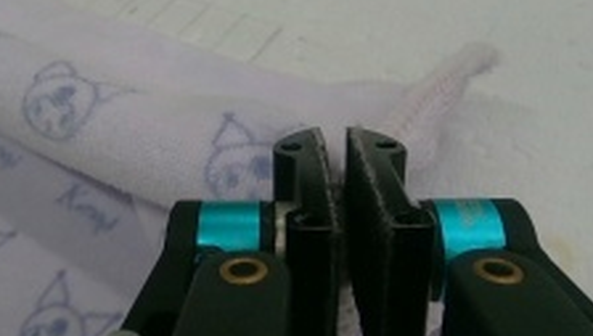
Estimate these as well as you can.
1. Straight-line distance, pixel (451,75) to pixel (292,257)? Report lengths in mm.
127 millimetres
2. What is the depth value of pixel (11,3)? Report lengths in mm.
243 millimetres
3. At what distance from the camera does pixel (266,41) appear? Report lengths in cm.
22.9 centimetres
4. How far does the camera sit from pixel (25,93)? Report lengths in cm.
18.0 centimetres
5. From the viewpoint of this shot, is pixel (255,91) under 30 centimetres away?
yes
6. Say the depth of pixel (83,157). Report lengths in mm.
174 millimetres
